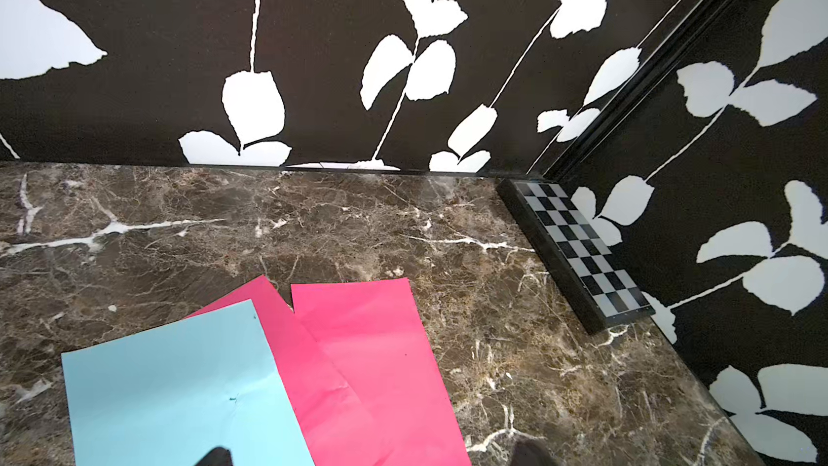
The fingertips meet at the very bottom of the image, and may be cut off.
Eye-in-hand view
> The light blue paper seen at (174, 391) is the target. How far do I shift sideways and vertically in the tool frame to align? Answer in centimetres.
left: 16.0 centimetres / down: 11.9 centimetres
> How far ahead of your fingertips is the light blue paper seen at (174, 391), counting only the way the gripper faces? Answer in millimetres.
approximately 140 millimetres
